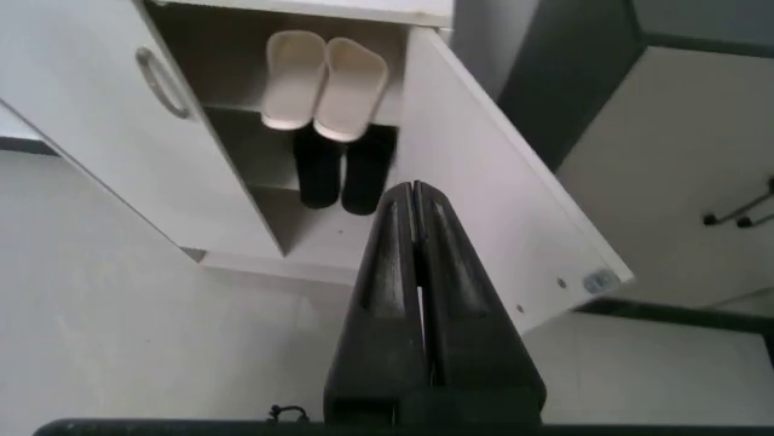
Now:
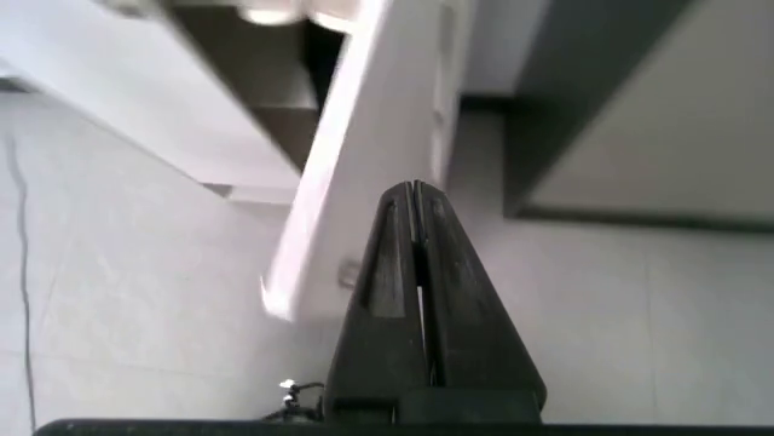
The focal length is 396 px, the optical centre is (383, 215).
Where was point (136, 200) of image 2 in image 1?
[108, 262]
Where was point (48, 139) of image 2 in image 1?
[26, 200]
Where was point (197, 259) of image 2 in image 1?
[164, 323]
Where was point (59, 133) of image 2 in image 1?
[39, 195]
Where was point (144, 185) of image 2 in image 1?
[119, 248]
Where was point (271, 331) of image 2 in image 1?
[232, 398]
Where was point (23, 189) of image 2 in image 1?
out of view
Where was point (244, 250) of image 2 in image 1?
[213, 315]
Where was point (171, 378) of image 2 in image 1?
out of view
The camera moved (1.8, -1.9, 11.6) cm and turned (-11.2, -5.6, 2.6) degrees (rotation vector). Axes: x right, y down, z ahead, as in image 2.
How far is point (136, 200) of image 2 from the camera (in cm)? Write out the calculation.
Same point in image 1: (108, 262)
Lens distortion: small
Corrected for the turn = (108, 262) rotated by (11.2, 5.6, -2.6) degrees = (164, 195)
Parallax in x = 164 − 136 = 28 px
Pixels from centre = 164 − 383 = -219 px
Depth = (focal length × move right − pixels from centre × move ahead) / parallax = (396 × 1.8 − (-219) × 11.6) / 28 = (712.8 − (-2540.4)) / 28 = 3253.2 / 28 = 116.2 cm
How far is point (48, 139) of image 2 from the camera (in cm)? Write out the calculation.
Same point in image 1: (26, 200)
Lens distortion: small
Corrected for the turn = (26, 200) rotated by (11.2, 5.6, -2.6) degrees = (82, 140)
Parallax in x = 82 − 48 = 34 px
Pixels from centre = 82 − 383 = -301 px
Depth = (focal length × move right − pixels from centre × move ahead) / parallax = (396 × 1.8 − (-301) × 11.6) / 34 = (712.8 − (-3491.6)) / 34 = 4204.4 / 34 = 123.7 cm
